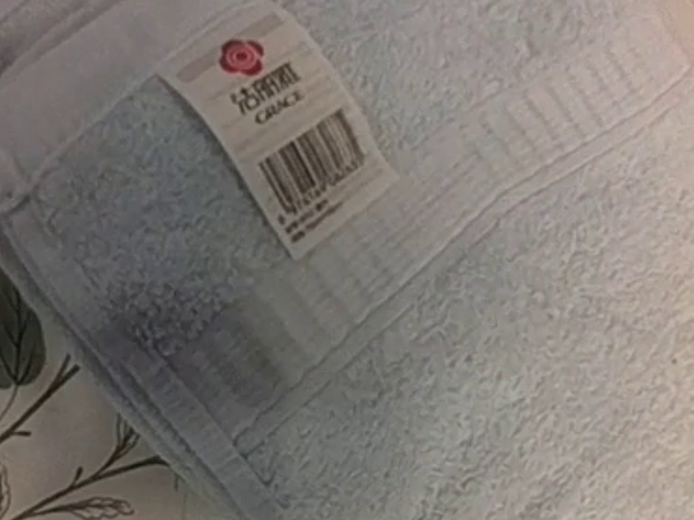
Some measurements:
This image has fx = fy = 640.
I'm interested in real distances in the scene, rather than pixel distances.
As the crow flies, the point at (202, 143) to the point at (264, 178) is 1.6 centimetres.
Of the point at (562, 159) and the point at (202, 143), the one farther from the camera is the point at (562, 159).
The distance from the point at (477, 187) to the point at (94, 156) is 8.9 centimetres.
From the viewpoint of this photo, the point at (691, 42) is 18.0 centimetres away.
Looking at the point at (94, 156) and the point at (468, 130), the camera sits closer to the point at (94, 156).
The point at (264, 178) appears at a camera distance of 14.0 centimetres.
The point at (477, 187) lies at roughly 15.3 centimetres from the camera.
